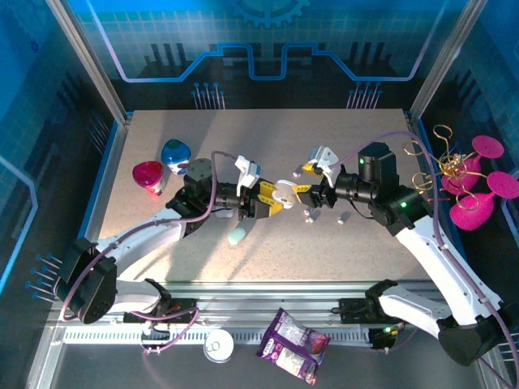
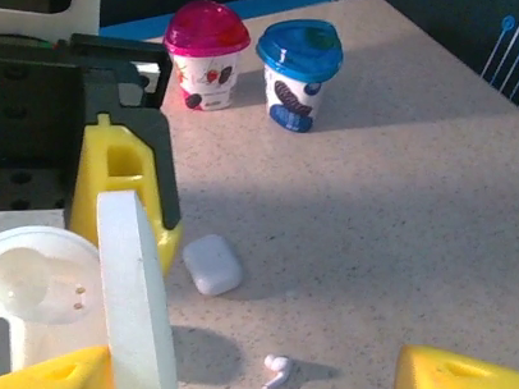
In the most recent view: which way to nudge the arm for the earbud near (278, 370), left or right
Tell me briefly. From what I can see, right.
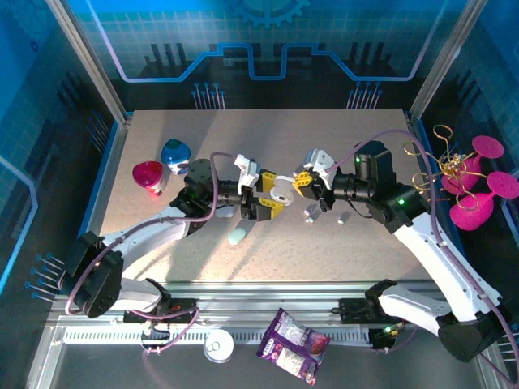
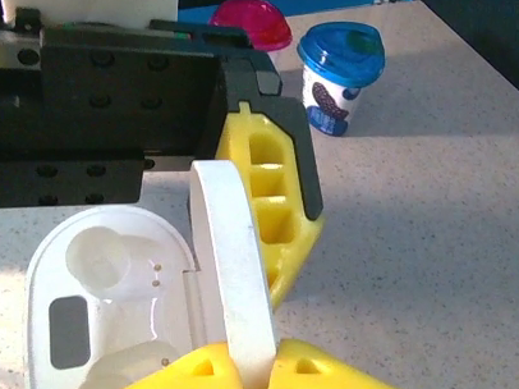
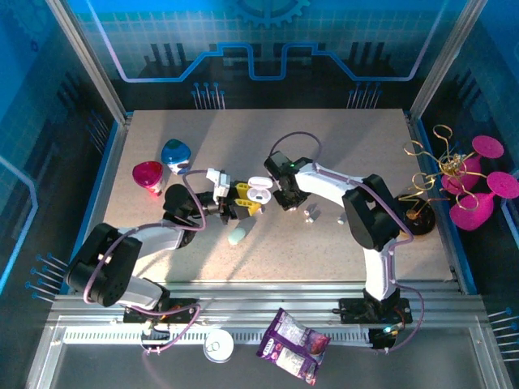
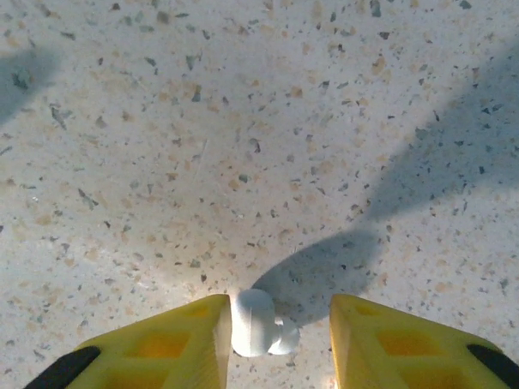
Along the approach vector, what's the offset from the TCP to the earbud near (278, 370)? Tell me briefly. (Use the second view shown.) It's 0.229 m.
